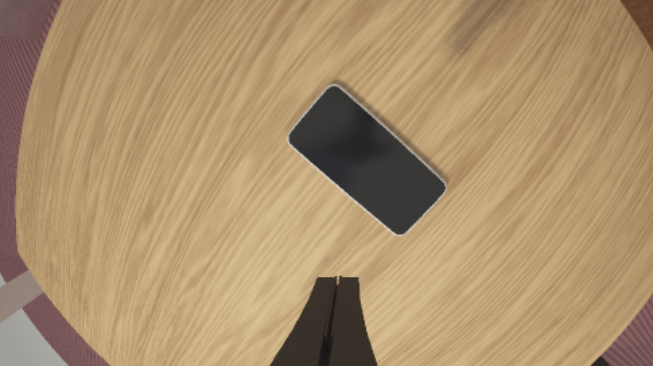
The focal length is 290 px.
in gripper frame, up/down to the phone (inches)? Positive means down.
-0.9
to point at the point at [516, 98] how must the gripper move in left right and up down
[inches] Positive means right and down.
[+6.1, -3.3]
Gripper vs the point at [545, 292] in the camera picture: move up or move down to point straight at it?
down
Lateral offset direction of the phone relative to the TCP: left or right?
right
